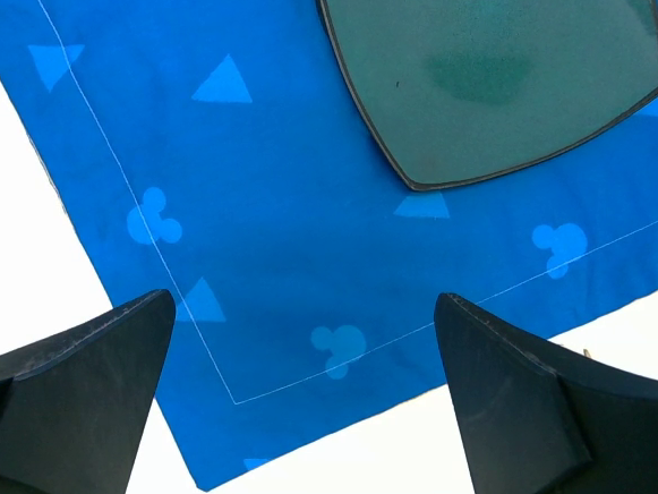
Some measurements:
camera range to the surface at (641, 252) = 0.287 metres
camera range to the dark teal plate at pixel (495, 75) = 0.263 metres
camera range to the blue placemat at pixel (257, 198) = 0.271 metres
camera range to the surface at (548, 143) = 0.266 metres
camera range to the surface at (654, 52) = 0.261 metres
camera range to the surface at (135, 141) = 0.264 metres
